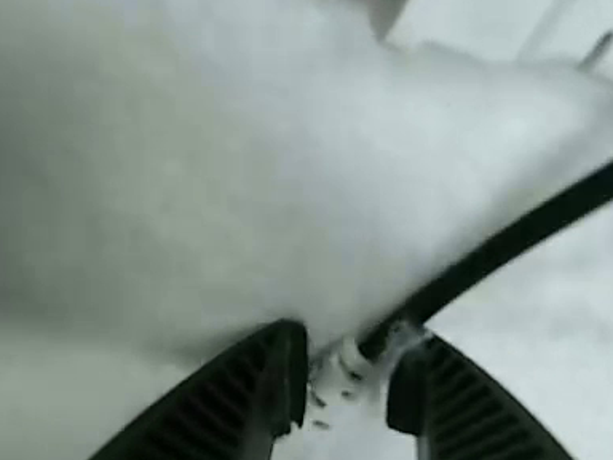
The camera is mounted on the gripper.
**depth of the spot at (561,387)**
0.13 meters

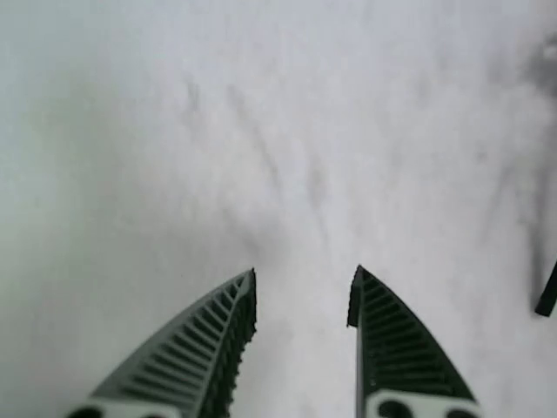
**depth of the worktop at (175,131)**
0.16 meters

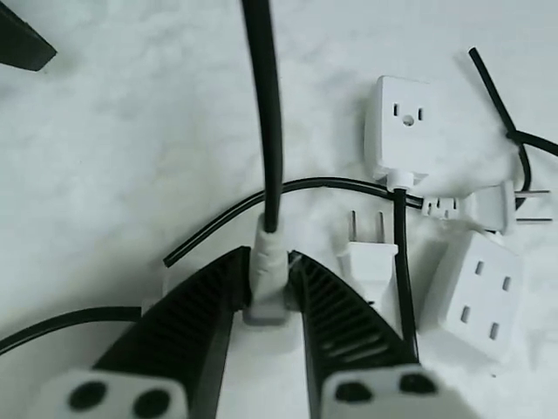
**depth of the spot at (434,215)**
0.19 meters

